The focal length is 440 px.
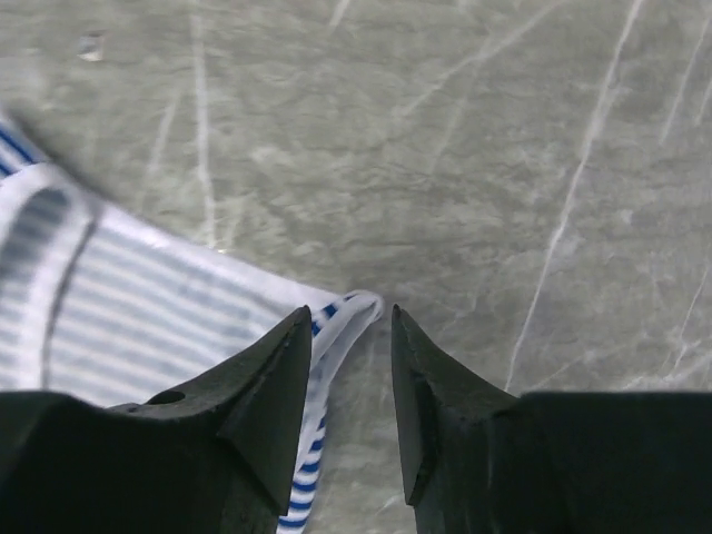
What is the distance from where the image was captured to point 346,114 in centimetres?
21.3

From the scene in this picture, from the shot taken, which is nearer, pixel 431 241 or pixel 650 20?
pixel 431 241

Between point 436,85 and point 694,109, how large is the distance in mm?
155

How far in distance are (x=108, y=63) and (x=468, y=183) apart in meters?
0.18

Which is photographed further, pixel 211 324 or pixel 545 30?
pixel 545 30

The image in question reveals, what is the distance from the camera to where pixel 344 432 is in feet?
0.70

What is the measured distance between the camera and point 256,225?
20.5 cm

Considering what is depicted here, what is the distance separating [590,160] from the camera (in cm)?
23.6

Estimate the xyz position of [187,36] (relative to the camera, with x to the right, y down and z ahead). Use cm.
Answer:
(-8.2, -10.5, 20.0)

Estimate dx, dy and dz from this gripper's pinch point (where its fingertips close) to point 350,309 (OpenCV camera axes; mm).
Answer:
(-1, 2, 54)

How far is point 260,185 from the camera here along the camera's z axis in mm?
206

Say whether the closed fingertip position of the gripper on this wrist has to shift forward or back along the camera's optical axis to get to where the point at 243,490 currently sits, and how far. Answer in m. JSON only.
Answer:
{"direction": "back", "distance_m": 0.072}

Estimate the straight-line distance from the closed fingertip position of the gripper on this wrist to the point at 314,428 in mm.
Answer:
76

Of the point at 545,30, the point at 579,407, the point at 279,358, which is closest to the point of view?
the point at 579,407

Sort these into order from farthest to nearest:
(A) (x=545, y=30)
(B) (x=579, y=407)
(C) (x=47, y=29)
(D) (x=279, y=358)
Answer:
(A) (x=545, y=30) → (C) (x=47, y=29) → (D) (x=279, y=358) → (B) (x=579, y=407)

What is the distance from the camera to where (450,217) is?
0.22 metres

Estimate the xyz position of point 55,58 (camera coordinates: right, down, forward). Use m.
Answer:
(-0.136, -0.091, 0.190)

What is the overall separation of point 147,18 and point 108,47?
0.86 inches

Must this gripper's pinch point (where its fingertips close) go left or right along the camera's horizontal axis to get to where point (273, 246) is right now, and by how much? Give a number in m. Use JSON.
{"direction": "left", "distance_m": 0.038}

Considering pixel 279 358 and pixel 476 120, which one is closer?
pixel 279 358

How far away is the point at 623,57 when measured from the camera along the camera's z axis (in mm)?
240

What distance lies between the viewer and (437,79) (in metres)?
0.22

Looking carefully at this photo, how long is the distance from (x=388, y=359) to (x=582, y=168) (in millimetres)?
146

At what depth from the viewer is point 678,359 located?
24.6 cm

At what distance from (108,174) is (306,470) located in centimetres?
16.1

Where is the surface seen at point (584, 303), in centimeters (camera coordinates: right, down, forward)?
(11.9, 2.1, 23.5)

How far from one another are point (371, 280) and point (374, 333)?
1.01 inches
